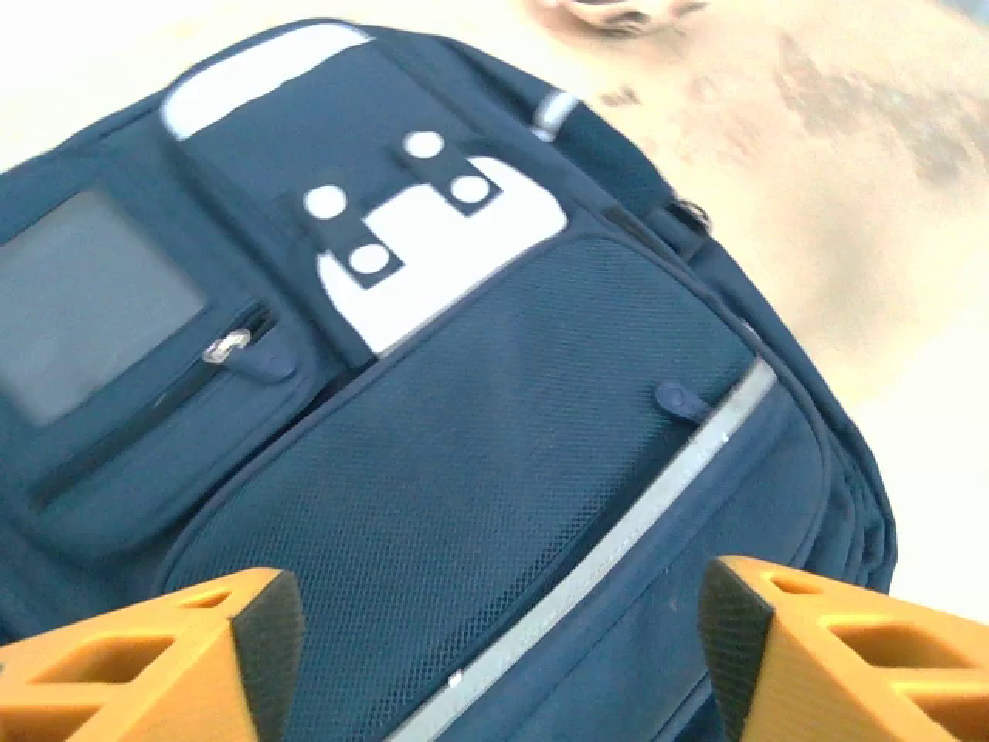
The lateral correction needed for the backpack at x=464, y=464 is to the left.
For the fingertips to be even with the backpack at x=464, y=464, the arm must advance 11.4 cm.
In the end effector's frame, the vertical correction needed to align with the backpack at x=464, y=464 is 5.6 cm down.
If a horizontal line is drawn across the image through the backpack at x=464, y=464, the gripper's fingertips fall below it.
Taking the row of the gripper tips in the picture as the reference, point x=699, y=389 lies above it.
